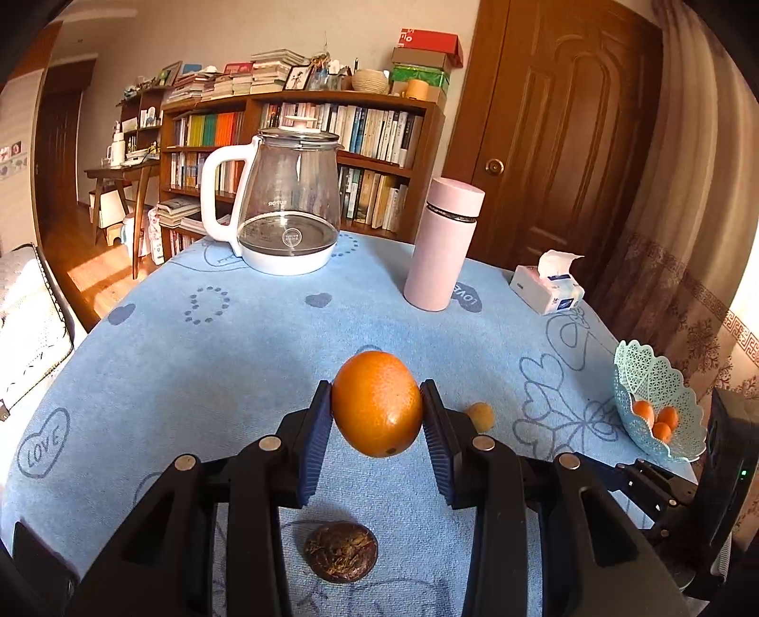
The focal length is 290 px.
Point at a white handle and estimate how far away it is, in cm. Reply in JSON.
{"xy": [230, 153], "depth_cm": 29.1}
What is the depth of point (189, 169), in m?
1.309
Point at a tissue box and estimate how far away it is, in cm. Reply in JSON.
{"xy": [546, 288], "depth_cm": 41.6}
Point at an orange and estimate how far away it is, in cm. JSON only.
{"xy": [375, 393], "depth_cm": 10.3}
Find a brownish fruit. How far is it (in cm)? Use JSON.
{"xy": [480, 414], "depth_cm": 22.6}
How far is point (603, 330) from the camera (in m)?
0.437
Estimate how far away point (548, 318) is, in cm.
42.8
